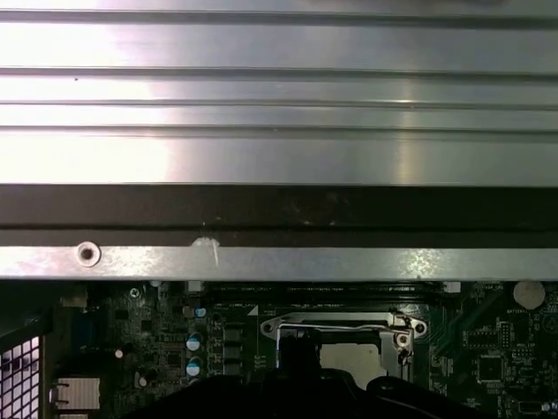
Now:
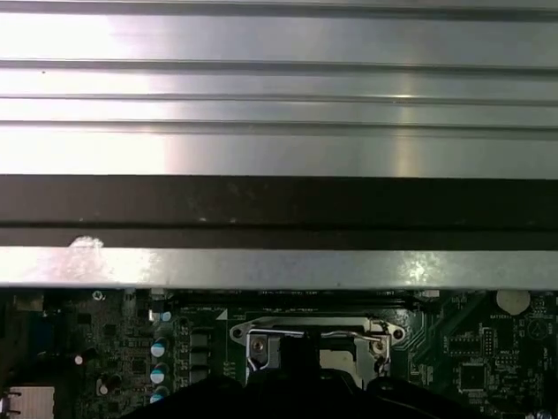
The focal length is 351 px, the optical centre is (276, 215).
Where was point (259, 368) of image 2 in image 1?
hidden
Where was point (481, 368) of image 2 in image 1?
[498, 360]
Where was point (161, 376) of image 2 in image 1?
[196, 368]
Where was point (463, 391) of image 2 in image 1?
[482, 381]
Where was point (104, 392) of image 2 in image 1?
[143, 384]
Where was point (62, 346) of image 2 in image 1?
[101, 340]
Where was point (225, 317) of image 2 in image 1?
[256, 313]
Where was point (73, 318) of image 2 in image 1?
[112, 314]
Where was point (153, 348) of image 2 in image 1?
[188, 343]
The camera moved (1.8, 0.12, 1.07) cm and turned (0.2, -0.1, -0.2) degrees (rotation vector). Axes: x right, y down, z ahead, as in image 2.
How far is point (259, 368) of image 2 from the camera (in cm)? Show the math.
In image 1: hidden, so can't triangulate
Estimated depth ≈ 20.1 cm
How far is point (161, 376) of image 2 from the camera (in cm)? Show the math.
In image 1: (196, 368)
Lens distortion: small
Without the rotation = (196, 368) rotated by (-0.2, 0.1, 0.2) degrees = (196, 369)
Shift in x = 196 - 161 = 35 px
Pixels from centre = 196 - 276 = -80 px
Depth = (focal length × move right - pixels from centre × move ahead) / shift = (351 × 1.8 - (-80) × 1.07) / 35 = (631.8 - (-85.6)) / 35 = 717.4 / 35 = 20.5 cm
